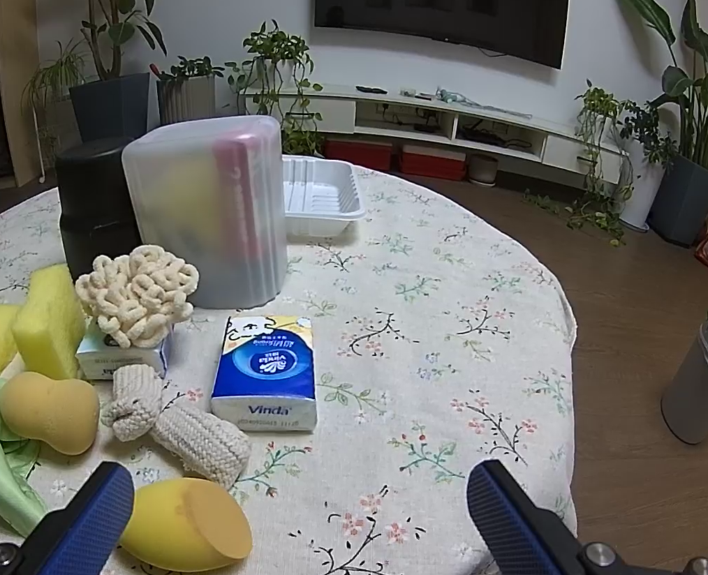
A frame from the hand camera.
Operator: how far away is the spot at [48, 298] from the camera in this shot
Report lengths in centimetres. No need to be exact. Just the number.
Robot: 21
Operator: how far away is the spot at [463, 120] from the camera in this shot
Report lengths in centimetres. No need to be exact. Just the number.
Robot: 207
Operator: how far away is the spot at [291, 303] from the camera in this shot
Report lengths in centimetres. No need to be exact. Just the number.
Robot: 31
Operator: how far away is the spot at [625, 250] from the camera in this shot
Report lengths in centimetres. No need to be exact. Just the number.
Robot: 179
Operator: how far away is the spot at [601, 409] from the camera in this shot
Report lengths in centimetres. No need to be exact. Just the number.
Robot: 90
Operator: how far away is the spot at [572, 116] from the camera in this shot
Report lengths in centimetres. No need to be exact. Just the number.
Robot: 213
